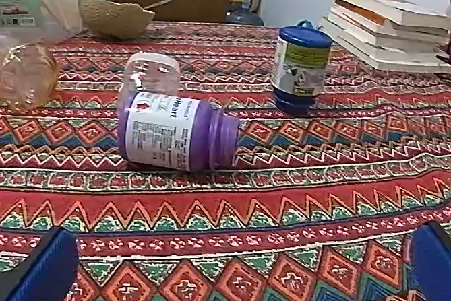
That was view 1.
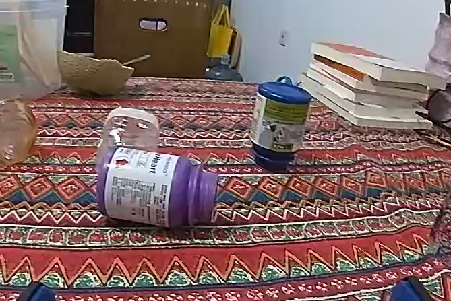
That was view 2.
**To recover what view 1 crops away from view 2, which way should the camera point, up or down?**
up

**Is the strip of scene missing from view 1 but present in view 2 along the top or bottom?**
top

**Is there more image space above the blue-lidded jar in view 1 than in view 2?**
no

